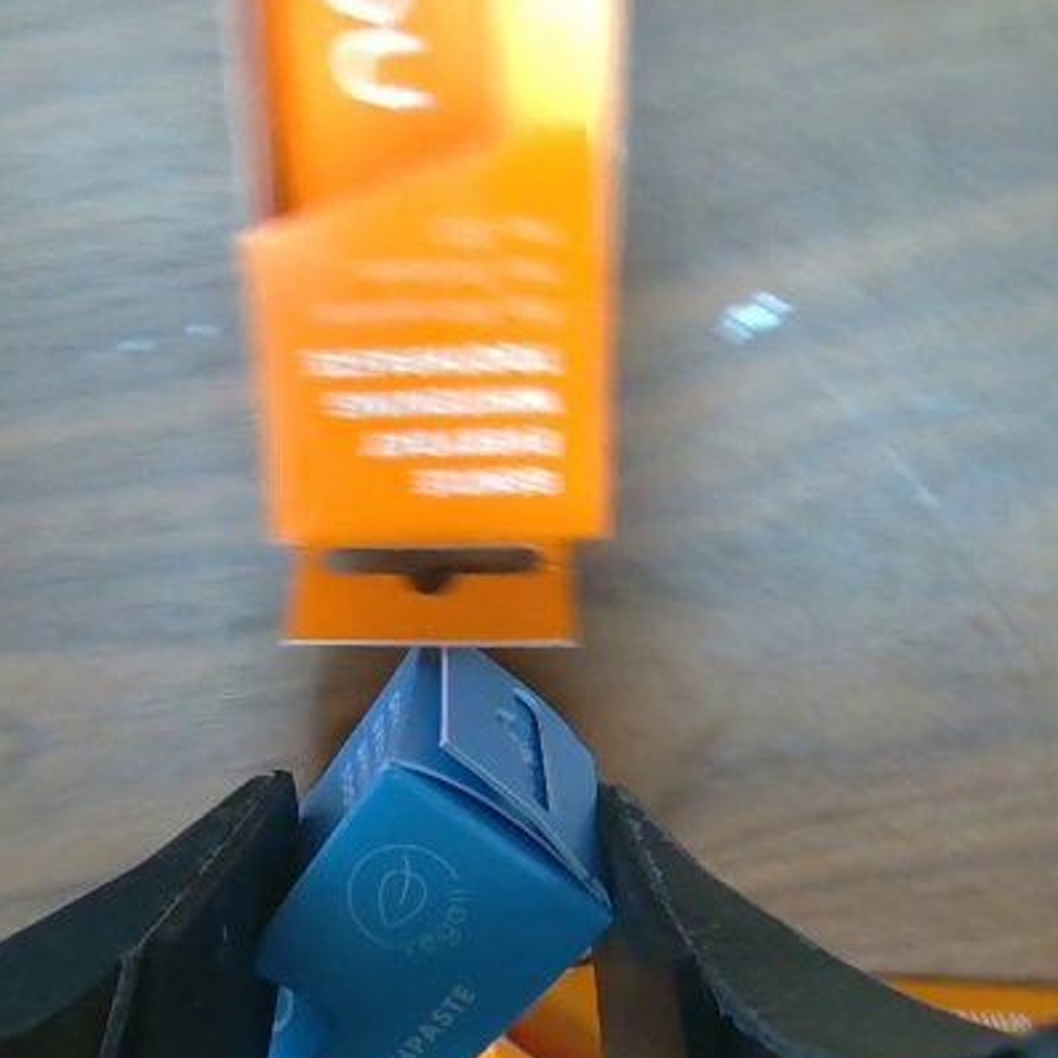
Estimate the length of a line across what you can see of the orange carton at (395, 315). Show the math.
True span ≈ 3.8 cm
Edge pixels: (249, 315), (611, 315)
Apparent span = 611 - 249 = 362 px
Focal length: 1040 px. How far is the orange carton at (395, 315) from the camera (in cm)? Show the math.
Distance from the camera = focal length × true span / apparent span = 1040 × 3.8 / 362 = 10.9 cm
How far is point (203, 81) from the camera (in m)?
0.128
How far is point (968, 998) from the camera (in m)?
0.176
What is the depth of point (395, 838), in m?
0.113
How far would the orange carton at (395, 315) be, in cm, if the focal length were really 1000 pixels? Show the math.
Distance from the camera = focal length × true span / apparent span = 1000 × 3.8 / 362 = 10.5 cm
